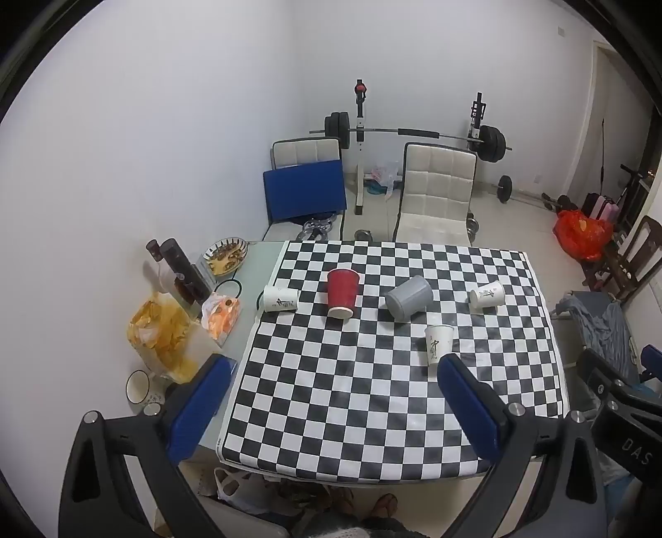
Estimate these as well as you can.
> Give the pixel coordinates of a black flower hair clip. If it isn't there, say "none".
none
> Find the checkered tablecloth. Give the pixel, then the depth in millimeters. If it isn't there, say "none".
(372, 405), 516 millimetres
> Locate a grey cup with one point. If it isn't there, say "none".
(409, 297)
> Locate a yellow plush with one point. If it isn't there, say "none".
none
